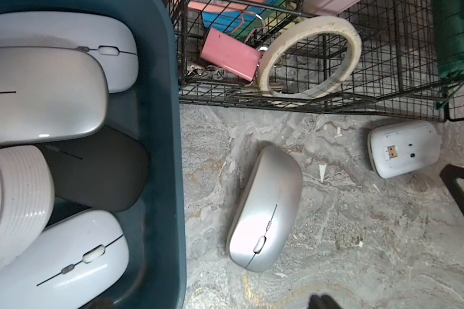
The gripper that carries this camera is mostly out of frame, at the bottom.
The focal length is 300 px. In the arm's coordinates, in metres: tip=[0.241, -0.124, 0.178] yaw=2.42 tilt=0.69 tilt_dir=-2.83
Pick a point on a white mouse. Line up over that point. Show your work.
White mouse: at (54, 29)
Where the gripper would land: (133, 225)
Offset right in the picture ≈ -0.062 m
Offset up in the picture ≈ 0.134 m
Picture right, in the arm's axes = (cos(yaw), sin(yaw)) = (cos(2.42), sin(2.42)) = (-0.751, 0.661)
Picture up, in the arm's axes = (-sin(yaw), cos(yaw)) = (-0.661, -0.751)
Move = offset right × picture right + offset up × picture up = -0.062 × (-0.751, 0.661) + 0.134 × (-0.661, -0.751) = (-0.042, -0.142) m
Goal = tip + move = (0.241, -0.124) + (-0.042, -0.142) = (0.199, -0.266) m
Distance to move = √((-0.042)² + (-0.142)²) = 0.148 m
Lined up already (within 0.02 m)? 0.148 ≥ 0.02, so no
